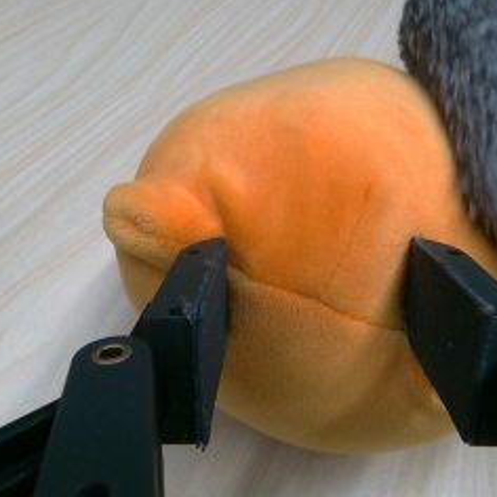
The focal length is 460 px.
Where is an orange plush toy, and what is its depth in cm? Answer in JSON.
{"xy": [306, 213], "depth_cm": 9.6}
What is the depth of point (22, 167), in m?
0.222
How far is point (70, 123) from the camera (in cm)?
24.6
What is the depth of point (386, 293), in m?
0.096
